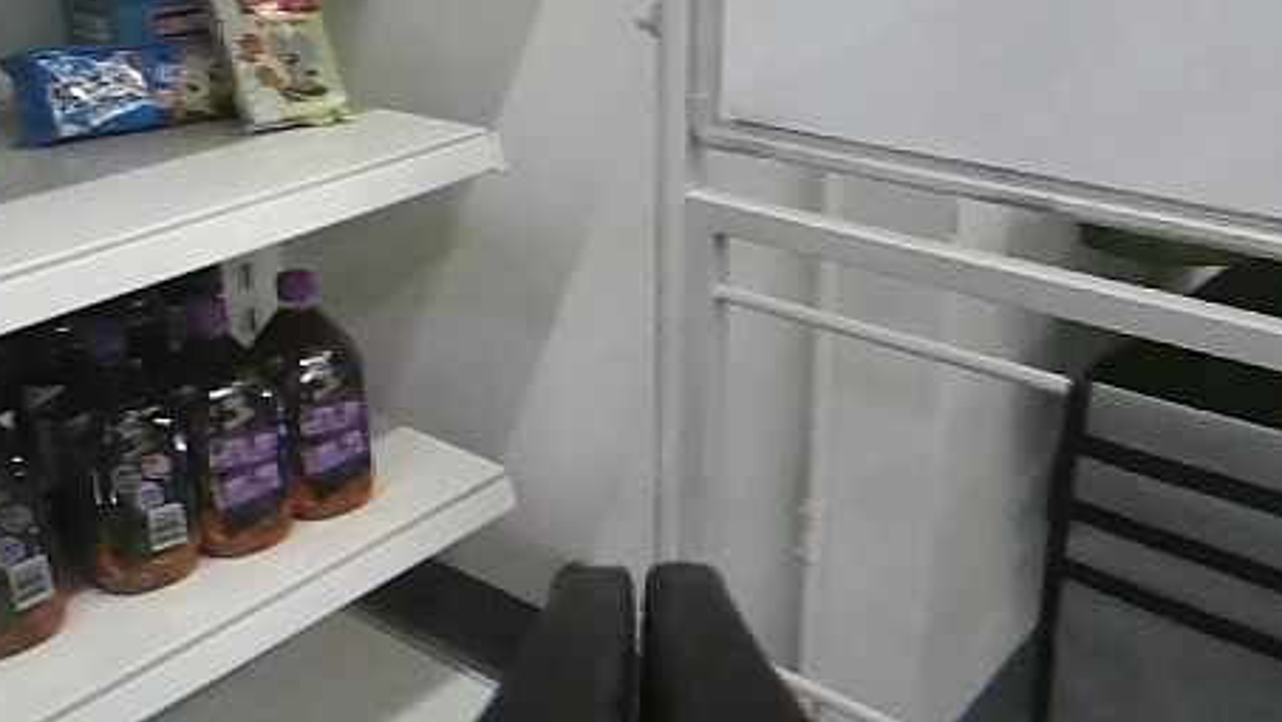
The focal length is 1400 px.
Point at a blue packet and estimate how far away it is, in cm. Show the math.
Position in the image: (77, 92)
Edge pixels: (19, 101), (225, 66)
Size in the image = sqrt((225 - 19)**2 + (101 - 66)**2) = 209 px
Physical size ~ 15.9 cm
Distance from the camera = focal length * physical size / size in the image = 1400 * 15.9 / 209 = 106.5 cm
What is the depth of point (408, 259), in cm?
151.5
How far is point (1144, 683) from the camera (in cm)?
74.2
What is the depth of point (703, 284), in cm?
85.5
